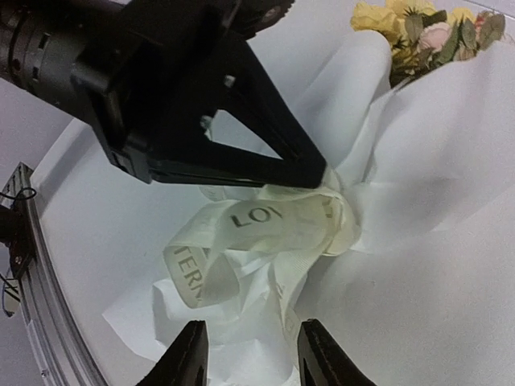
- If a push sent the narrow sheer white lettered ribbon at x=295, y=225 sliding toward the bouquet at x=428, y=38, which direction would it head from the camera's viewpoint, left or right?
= right
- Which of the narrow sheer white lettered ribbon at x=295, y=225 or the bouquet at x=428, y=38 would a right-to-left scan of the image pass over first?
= the bouquet
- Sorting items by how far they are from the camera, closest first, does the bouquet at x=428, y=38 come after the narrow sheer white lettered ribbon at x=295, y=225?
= yes
